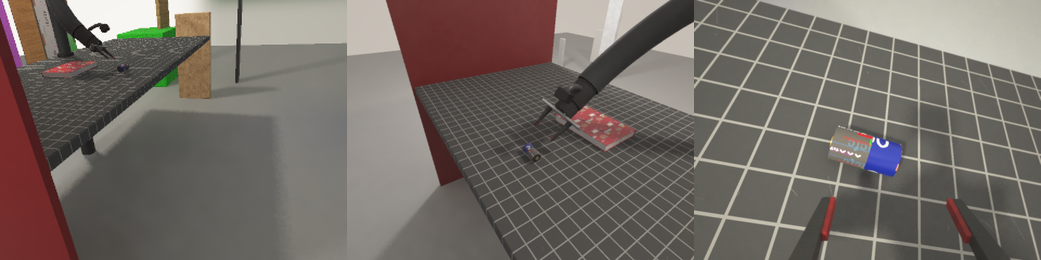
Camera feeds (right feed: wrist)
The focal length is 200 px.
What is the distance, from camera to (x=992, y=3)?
5.838ft

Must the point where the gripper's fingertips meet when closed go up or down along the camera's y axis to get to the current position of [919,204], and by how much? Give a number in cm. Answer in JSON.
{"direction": "down", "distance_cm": 2.3}

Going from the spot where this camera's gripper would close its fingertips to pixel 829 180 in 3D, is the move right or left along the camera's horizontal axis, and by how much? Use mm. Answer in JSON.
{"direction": "left", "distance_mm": 40}

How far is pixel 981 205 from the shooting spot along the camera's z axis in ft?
0.527

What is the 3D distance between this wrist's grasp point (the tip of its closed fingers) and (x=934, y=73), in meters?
0.177

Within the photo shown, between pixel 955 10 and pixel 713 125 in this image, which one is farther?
pixel 955 10

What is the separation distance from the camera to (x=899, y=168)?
0.161 meters

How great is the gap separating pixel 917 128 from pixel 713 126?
167 mm

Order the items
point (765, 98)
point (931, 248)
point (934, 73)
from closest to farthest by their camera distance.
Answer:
point (931, 248)
point (765, 98)
point (934, 73)

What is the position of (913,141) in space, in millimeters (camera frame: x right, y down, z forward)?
(42, 10, 177)

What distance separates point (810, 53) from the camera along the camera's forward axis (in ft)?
0.662

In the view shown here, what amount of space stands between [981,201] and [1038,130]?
125mm

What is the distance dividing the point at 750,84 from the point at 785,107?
3.9cm

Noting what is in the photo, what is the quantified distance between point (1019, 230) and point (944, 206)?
65 millimetres

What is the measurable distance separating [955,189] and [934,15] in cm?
167.6

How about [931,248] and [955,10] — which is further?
[955,10]

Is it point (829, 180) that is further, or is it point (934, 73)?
point (934, 73)

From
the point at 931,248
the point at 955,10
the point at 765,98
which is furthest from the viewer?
the point at 955,10

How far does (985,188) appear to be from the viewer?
0.169 m

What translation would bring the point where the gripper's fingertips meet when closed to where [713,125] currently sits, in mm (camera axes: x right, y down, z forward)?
(-128, -39, 51)

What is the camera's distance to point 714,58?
0.575 ft

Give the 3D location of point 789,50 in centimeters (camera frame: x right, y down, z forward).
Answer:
(-7.9, -8.0, 19.8)

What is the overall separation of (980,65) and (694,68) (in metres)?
0.306

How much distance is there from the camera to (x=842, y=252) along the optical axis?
126 mm

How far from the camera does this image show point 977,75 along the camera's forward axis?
240 millimetres

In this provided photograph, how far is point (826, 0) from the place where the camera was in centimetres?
129.6

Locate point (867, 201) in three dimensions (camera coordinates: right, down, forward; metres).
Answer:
(0.000, 0.053, 0.144)
